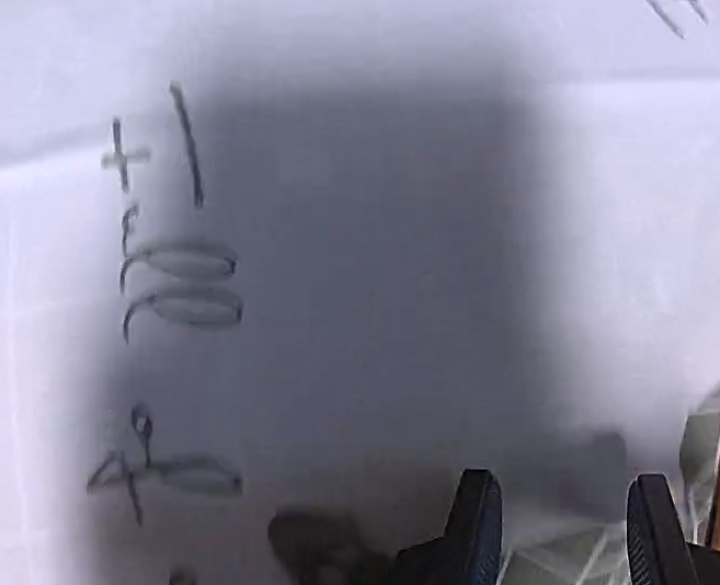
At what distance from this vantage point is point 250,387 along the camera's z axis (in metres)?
0.135

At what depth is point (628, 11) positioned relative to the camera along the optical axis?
0.602ft

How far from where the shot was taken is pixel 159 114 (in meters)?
0.159

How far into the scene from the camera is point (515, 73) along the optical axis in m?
0.169

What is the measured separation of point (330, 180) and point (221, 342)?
4.4 cm

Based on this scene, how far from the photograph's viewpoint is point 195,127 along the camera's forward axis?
0.157 metres

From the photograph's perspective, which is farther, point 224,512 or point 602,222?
point 602,222

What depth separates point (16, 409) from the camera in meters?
0.130

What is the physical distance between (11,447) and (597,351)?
12.9cm

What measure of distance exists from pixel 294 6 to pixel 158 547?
138mm

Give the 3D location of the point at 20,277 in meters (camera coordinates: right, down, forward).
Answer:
(-0.079, -0.004, 0.140)

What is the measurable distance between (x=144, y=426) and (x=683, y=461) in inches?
4.48

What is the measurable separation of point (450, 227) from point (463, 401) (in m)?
0.040

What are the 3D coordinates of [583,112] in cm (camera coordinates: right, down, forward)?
(5.7, -4.8, 16.5)

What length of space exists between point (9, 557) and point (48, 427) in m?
0.028

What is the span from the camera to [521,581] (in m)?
0.120

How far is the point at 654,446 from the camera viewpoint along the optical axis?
0.131 meters

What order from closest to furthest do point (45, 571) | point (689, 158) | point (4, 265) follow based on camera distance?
point (45, 571) → point (4, 265) → point (689, 158)

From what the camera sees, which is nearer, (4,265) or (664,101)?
(4,265)

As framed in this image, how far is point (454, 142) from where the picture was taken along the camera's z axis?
15.9 cm

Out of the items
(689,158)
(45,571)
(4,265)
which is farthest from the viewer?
(689,158)

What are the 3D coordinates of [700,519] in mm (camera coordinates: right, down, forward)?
(70, 49, 124)
